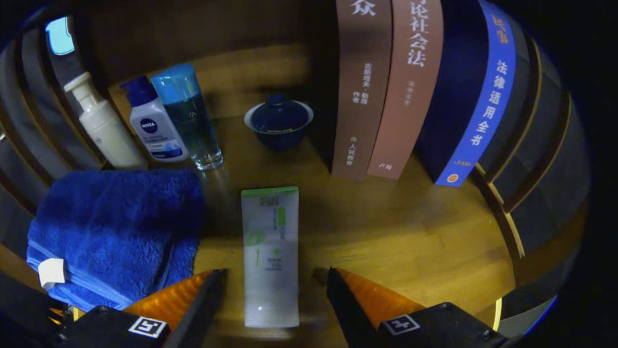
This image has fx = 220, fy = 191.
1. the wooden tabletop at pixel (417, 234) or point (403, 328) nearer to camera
point (403, 328)
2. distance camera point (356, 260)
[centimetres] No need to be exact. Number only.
16
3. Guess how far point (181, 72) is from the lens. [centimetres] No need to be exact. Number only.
14
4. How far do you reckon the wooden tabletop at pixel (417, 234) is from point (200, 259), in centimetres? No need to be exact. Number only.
20
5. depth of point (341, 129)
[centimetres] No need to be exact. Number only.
18
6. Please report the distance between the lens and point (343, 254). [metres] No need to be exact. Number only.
0.17
